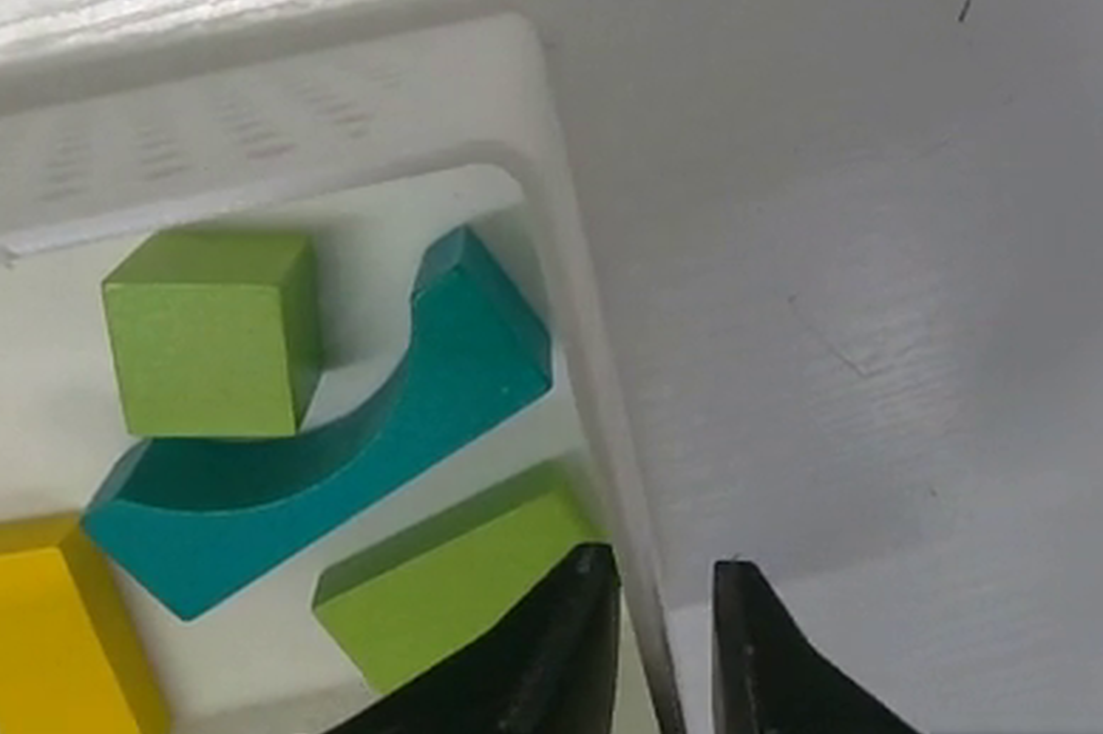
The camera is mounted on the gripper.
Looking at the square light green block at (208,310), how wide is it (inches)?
A grasp on the square light green block at (208,310) requires a jaw opening of about 1.2 inches.
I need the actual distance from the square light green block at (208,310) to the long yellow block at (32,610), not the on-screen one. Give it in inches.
Taking depth into account, the square light green block at (208,310) and the long yellow block at (32,610) are 2.9 inches apart.
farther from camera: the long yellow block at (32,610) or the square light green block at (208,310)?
Comparing the long yellow block at (32,610) with the square light green block at (208,310), the object at greater depth is the long yellow block.
